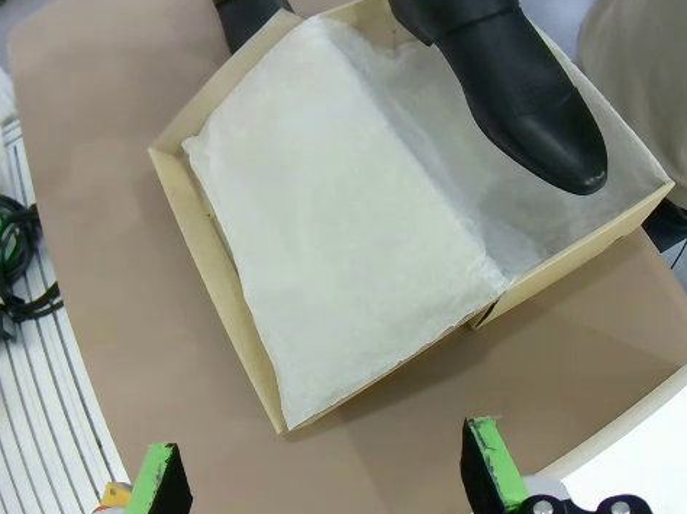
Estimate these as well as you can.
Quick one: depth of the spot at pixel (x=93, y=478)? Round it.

Its depth is about 54cm.

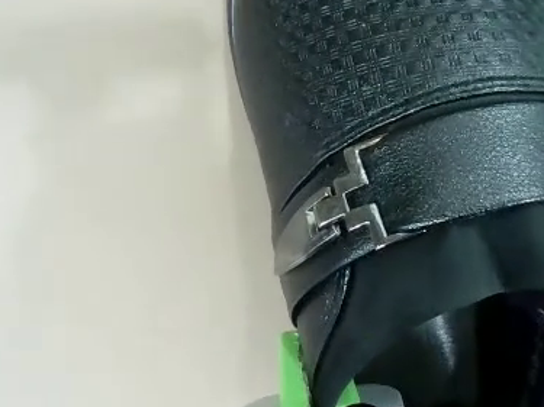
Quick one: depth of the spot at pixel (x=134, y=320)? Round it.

Its depth is about 19cm.

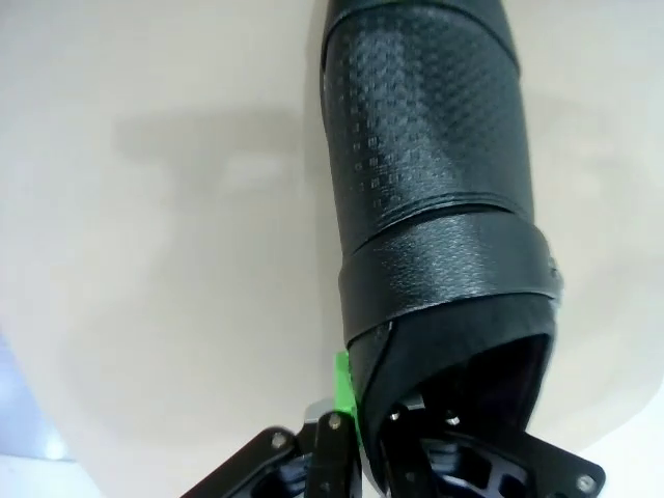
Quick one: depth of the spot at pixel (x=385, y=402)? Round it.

Its depth is about 10cm.

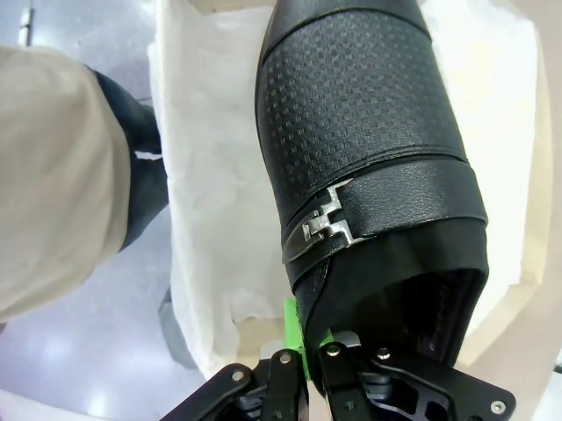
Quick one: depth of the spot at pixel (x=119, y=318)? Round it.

Its depth is about 133cm.

